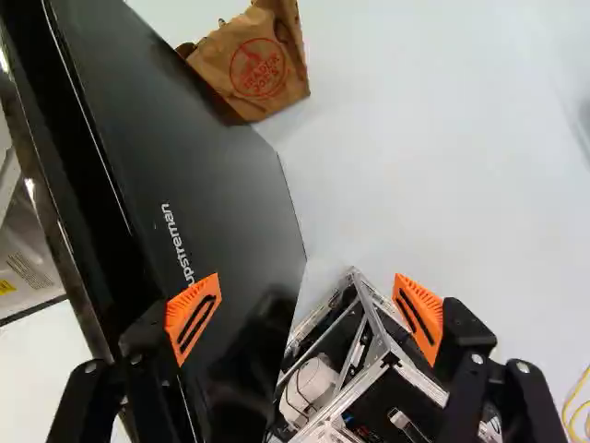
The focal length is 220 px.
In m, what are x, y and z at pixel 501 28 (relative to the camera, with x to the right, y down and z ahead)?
(0.730, -0.749, 0.772)

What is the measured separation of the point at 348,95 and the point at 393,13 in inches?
12.94

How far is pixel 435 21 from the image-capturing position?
2.582 feet

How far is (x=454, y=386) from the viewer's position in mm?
93

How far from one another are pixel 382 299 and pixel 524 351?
717 mm

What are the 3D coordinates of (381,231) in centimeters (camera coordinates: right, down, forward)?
(31.2, 0.1, 89.5)

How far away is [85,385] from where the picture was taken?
3.60 inches

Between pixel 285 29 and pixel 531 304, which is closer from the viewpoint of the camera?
pixel 285 29

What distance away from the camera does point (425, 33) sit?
0.795 m

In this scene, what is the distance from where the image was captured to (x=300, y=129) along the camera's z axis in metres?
0.877

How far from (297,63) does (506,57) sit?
782 mm

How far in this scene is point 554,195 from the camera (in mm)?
831

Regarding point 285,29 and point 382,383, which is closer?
point 382,383

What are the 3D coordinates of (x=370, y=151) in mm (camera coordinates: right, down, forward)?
(259, -310, 865)

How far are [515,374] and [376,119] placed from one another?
0.918 meters

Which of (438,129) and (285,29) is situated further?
(438,129)

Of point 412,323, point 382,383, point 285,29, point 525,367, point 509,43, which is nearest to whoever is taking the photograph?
point 525,367

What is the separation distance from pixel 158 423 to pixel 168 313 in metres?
0.061

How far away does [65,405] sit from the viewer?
0.083 metres

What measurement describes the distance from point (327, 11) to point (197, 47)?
1.850 ft

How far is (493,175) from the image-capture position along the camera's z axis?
0.842m

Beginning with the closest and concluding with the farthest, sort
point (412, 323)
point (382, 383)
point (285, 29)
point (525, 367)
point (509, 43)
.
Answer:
point (525, 367)
point (412, 323)
point (382, 383)
point (285, 29)
point (509, 43)

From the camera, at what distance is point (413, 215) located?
0.880 metres
